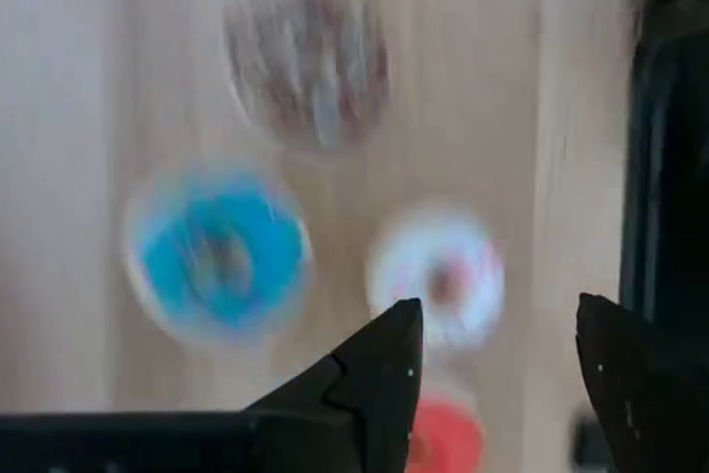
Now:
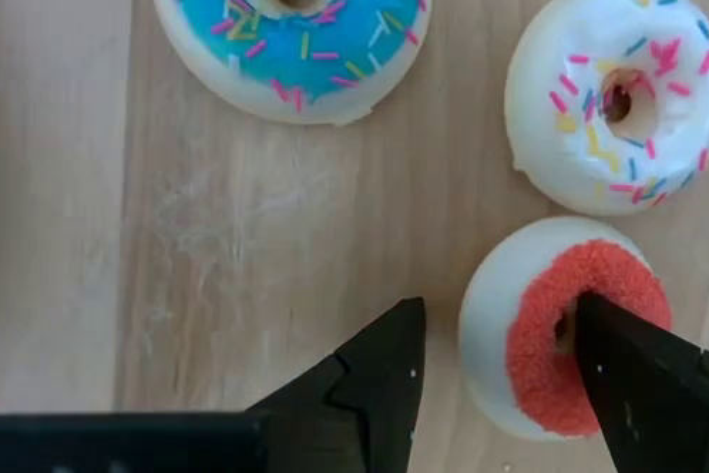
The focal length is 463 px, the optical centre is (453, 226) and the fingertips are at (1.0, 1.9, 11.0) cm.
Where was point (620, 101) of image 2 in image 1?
[440, 291]
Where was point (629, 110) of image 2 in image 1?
[447, 295]
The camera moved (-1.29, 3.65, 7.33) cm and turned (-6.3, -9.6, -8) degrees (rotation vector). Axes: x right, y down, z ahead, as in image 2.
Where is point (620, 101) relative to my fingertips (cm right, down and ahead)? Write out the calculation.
Match in image 1: (440, 291)
Lens distortion: small
With the camera's turn undone = (440, 291) rotated by (6.3, 9.6, 8) degrees = (512, 243)
Parallax in y = 243 - 101 = 142 px
Pixels from centre = 243 - 226 = 17 px
Depth = (focal length * move down - pixels from centre * move ahead) / parallax = (463 * 3.65 - 17 * 7.33) / 142 = (1689.95 - 124.61) / 142 = 1565.34 / 142 = 11.0 cm
Right of the camera = (x - centre x) * depth / focal length = (620 - 453) * 11.0 / 463 = 4.0 cm
Down from the camera = (y - centre y) * depth / focal length = (101 - 226) * 11.0 / 463 = -3.0 cm
Offset = (right, down, depth) - fingertips = (4.0, -3.0, 11.0) - (1.0, 1.9, 11.0) = (3.0, -4.9, 0.0) cm
Between the fingers? no
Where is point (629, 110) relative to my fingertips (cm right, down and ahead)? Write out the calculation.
Match in image 1: (447, 295)
Lens distortion: small
With the camera's turn undone = (447, 295) rotated by (6.3, 9.6, 8) degrees = (519, 248)
Parallax in y = 248 - 110 = 138 px
Pixels from centre = 248 - 226 = 22 px
Depth = (focal length * move down - pixels from centre * move ahead) / parallax = (463 * 3.65 - 22 * 7.33) / 138 = (1689.95 - 161.26) / 138 = 1528.69 / 138 = 11.1 cm
Right of the camera = (x - centre x) * depth / focal length = (629 - 453) * 11.1 / 463 = 4.2 cm
Down from the camera = (y - centre y) * depth / focal length = (110 - 226) * 11.1 / 463 = -2.8 cm
Offset = (right, down, depth) - fingertips = (4.2, -2.8, 11.1) - (1.0, 1.9, 11.0) = (3.2, -4.7, 0.1) cm
Between the fingers? no
